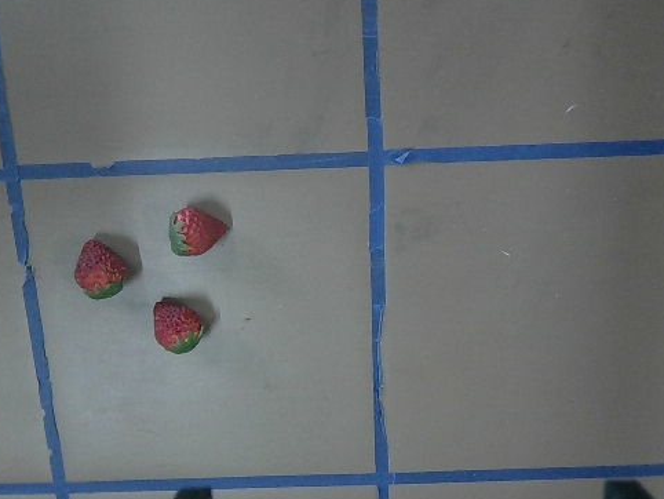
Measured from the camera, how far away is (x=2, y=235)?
0.444 m

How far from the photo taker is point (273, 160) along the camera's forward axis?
16.78 inches

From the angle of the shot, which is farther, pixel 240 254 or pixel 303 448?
pixel 303 448

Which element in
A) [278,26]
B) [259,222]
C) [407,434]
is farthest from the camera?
[407,434]

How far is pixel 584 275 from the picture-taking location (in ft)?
1.421

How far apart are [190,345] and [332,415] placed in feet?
0.377

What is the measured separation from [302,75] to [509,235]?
0.173 m

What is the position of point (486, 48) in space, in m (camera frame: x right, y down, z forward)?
(0.098, -0.127, 0.405)

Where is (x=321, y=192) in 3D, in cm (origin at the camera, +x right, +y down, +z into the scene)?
(-0.7, -3.8, 42.9)

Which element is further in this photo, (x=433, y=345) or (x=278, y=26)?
(x=433, y=345)

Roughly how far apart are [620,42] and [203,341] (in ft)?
1.118

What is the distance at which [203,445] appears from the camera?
473 mm

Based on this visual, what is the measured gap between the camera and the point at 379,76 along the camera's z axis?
0.412 meters

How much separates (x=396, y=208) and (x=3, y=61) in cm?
27.0

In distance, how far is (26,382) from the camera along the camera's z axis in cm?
46.7

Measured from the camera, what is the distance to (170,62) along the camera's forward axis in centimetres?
41.6

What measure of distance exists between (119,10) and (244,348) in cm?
23.5

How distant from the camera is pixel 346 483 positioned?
47.4 cm

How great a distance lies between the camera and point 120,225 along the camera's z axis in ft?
1.444

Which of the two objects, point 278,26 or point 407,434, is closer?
point 278,26

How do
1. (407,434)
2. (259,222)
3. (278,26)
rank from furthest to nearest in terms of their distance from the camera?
(407,434), (259,222), (278,26)

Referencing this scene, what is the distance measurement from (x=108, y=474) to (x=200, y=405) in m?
0.092

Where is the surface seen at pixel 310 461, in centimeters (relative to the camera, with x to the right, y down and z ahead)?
(-1.6, 15.7, 47.1)
